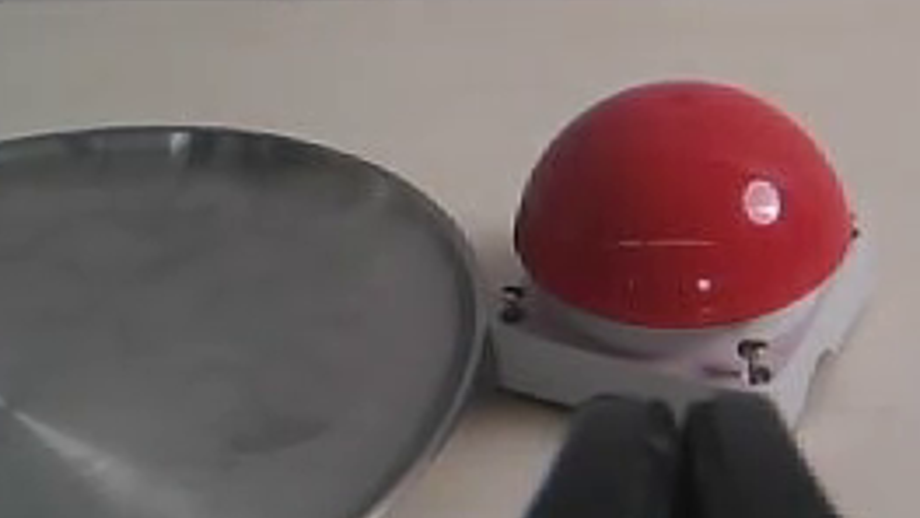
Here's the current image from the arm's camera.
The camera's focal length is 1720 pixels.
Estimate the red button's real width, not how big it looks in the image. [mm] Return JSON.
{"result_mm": 89}

